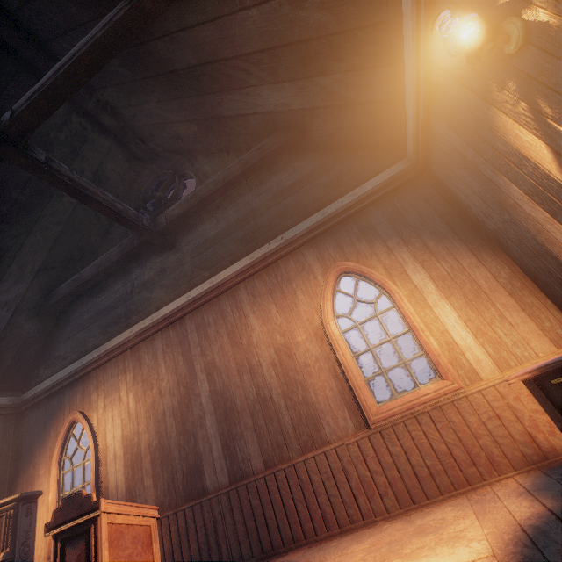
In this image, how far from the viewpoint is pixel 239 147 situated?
6293 mm

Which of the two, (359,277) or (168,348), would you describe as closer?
(359,277)

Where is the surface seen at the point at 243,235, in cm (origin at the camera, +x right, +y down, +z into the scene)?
(-74, -90, 558)

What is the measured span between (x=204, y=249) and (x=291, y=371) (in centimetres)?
316

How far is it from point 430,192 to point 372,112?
1.50 m

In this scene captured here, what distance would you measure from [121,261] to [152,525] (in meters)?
5.04

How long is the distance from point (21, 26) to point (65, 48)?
78 centimetres

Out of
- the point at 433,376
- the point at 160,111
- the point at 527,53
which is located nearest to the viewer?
the point at 527,53

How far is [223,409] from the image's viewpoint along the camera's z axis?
14.6ft

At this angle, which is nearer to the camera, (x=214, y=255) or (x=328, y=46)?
(x=328, y=46)

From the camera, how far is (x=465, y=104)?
2809 millimetres

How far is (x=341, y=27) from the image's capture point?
335 cm

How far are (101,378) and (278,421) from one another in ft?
13.4

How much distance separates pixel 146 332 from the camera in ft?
18.5

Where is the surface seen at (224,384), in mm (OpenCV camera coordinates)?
(-928, 1690, 4602)

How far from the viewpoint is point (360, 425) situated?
11.8 ft

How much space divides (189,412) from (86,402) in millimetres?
2684

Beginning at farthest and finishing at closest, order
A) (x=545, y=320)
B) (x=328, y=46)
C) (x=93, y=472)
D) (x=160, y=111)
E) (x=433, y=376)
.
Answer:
1. (x=433, y=376)
2. (x=160, y=111)
3. (x=93, y=472)
4. (x=328, y=46)
5. (x=545, y=320)

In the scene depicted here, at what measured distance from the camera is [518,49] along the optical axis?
6.59ft

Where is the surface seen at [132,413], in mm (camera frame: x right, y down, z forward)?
(-2742, 2434, 5176)

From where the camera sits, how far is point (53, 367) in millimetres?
6652

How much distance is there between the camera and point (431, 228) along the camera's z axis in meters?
4.07

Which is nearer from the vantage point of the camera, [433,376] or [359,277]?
[359,277]
